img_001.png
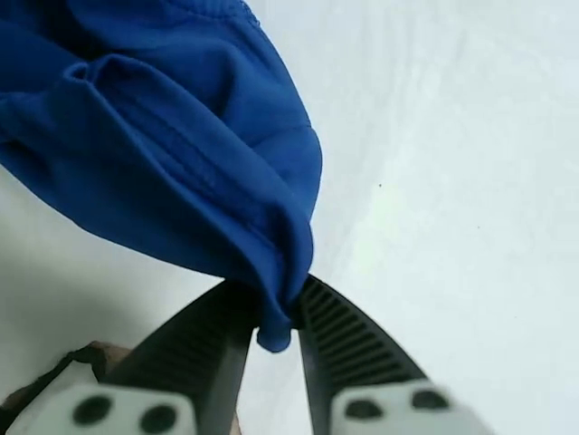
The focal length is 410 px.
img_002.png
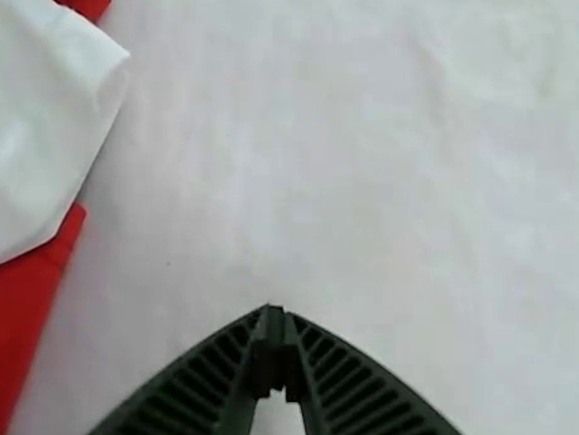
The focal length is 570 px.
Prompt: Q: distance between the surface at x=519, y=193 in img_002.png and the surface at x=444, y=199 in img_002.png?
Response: 0.017 meters

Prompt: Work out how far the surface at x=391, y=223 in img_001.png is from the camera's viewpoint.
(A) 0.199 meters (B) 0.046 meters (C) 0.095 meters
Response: (A)

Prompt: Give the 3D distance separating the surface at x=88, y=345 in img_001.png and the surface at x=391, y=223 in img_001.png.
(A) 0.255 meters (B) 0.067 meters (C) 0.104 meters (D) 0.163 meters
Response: (D)

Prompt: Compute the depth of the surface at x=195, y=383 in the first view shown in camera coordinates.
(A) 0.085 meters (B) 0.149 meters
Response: (A)

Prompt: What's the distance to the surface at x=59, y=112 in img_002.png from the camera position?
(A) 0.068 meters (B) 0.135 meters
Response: (B)

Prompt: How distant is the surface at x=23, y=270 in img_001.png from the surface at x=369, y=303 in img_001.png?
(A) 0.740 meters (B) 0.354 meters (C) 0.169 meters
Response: (C)

